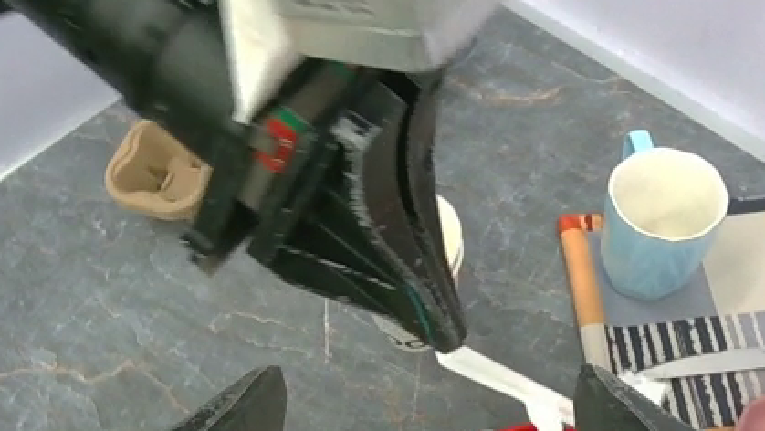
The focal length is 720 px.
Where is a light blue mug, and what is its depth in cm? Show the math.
Position in the image: (667, 209)
Edges: (622, 293), (687, 152)
Apparent size = sqrt((687 - 622)**2 + (293 - 152)**2) = 155 px
True size ~ 12.0 cm
Distance = focal length * true size / apparent size = 720 * 12.0 / 155 = 55.7 cm
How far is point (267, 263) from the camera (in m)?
0.259
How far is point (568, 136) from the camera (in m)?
0.689
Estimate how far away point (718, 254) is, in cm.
60.6
